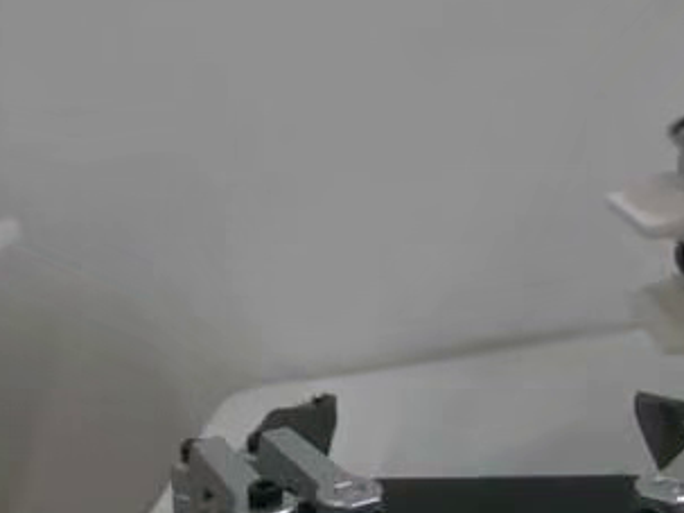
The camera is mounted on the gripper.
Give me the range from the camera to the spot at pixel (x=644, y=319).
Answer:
The camera is 36.8 centimeters from the spot at pixel (x=644, y=319).
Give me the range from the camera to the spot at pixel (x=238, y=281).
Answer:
The camera is 73.0 centimeters from the spot at pixel (x=238, y=281).
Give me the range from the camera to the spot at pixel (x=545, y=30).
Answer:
The camera is 62.5 centimeters from the spot at pixel (x=545, y=30).
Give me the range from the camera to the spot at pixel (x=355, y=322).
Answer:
The camera is 72.3 centimeters from the spot at pixel (x=355, y=322).
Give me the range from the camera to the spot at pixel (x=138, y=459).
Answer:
The camera is 79.9 centimeters from the spot at pixel (x=138, y=459).
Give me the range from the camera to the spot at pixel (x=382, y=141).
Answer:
The camera is 67.3 centimeters from the spot at pixel (x=382, y=141).
